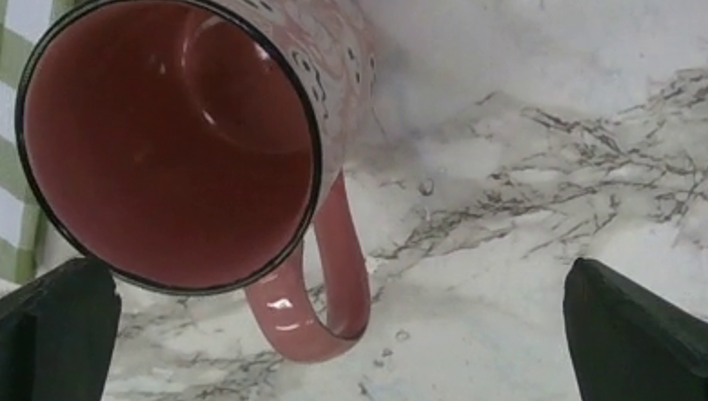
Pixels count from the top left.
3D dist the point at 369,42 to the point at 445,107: 4.3 centimeters.
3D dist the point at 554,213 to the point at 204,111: 15.0 centimeters.
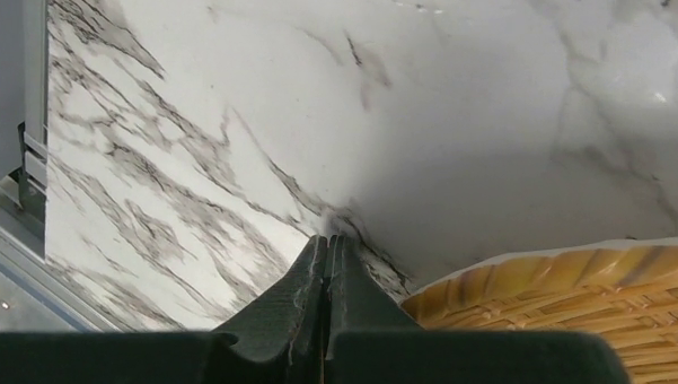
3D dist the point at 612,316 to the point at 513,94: 5.2 centimeters.
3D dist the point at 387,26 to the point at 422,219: 5.3 centimeters.
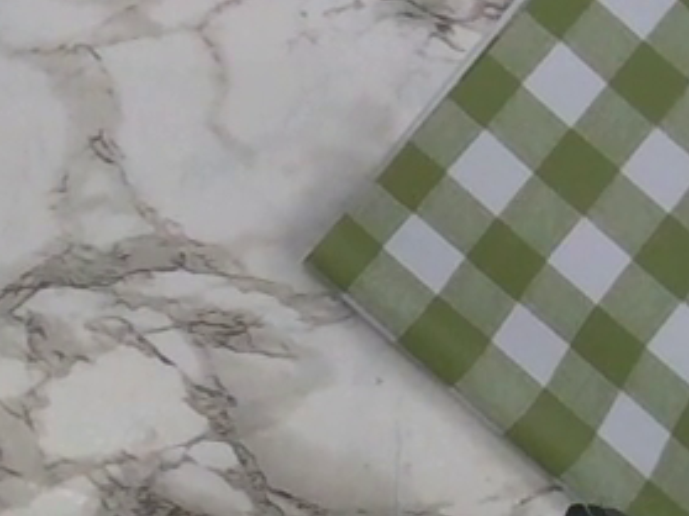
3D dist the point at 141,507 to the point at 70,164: 12.7 centimeters.
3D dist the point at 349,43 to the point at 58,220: 12.9 centimeters.
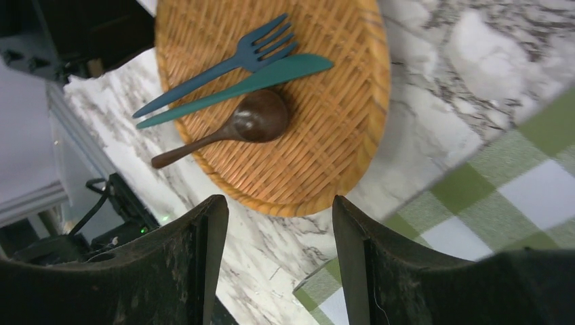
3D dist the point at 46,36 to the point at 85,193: 51.2 centimeters.
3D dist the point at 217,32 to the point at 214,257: 14.1 centimeters.
